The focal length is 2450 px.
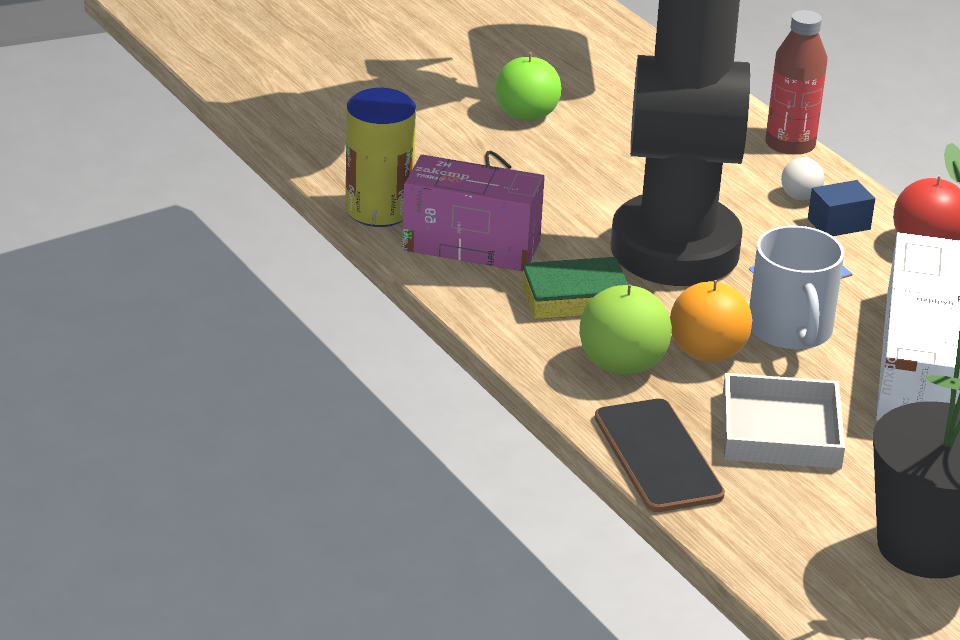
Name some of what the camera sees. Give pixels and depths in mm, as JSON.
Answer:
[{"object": "bottle", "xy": [797, 87], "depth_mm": 2479}, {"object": "tray", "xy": [783, 420], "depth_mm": 2133}]

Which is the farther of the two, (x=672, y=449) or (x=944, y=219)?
(x=944, y=219)

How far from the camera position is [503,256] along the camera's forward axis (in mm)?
2314

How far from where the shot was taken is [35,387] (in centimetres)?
316.4

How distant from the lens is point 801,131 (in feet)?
8.227

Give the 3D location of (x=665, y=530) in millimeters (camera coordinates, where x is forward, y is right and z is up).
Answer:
(2006, 152, -173)

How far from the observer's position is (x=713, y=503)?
203.7 cm

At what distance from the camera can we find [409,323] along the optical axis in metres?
3.321

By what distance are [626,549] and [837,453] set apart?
0.891 meters

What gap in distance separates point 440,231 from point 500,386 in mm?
206

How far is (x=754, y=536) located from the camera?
6.571 ft

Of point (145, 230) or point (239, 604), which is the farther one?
point (145, 230)

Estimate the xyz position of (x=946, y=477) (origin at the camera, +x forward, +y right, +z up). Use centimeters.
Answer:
(190.7, 36.4, -12.3)

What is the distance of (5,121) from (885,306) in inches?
72.12

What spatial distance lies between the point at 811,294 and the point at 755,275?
0.069 m

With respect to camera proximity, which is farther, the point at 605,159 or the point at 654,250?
the point at 605,159

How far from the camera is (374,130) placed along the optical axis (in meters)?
2.308

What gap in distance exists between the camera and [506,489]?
302.9 cm
